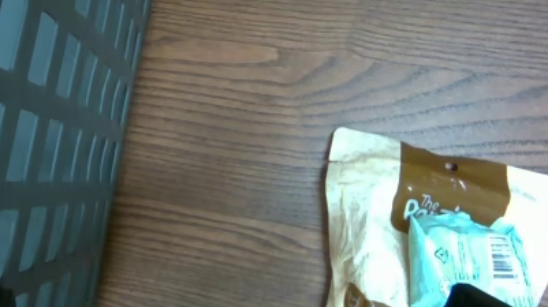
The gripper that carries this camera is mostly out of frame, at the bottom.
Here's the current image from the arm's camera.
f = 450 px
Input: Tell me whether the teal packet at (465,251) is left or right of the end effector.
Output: Right.
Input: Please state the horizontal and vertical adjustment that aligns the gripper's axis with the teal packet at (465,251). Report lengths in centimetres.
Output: Right by 13.8 cm, down by 8.8 cm.
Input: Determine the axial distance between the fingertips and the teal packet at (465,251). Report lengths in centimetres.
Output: 12.5 cm.
